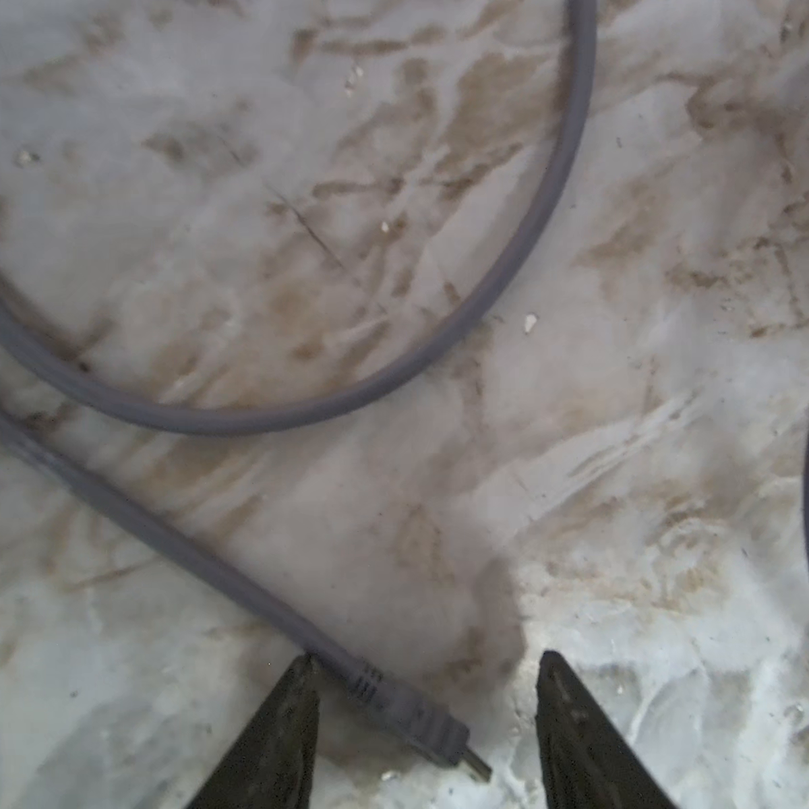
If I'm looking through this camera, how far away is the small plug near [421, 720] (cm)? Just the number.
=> 10
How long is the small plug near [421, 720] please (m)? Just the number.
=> 0.04
